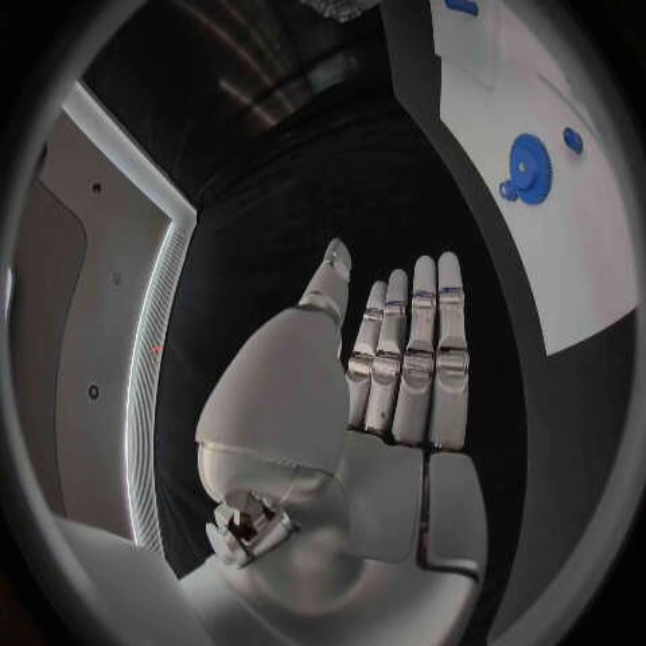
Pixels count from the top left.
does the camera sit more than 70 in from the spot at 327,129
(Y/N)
N.
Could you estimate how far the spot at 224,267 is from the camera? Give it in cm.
About 96.7 cm.
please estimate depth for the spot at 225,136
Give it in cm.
About 89.9 cm.
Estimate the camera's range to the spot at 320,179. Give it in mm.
About 838 mm.
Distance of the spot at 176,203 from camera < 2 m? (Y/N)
Y.
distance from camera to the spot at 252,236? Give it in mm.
About 929 mm.
